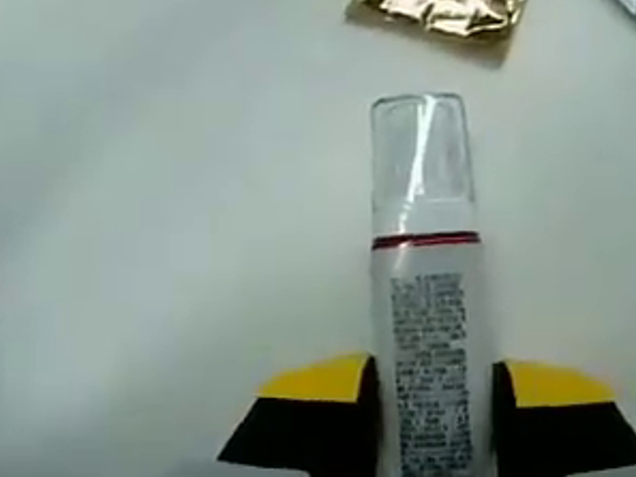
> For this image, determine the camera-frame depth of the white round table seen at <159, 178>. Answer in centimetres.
16.9 cm
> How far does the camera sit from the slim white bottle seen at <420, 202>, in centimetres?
11.2 cm
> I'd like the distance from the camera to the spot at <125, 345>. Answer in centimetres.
16.1 cm
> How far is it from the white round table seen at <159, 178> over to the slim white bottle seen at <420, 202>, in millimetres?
106 mm
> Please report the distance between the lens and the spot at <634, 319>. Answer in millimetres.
115 mm
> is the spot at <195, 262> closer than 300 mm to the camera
Yes
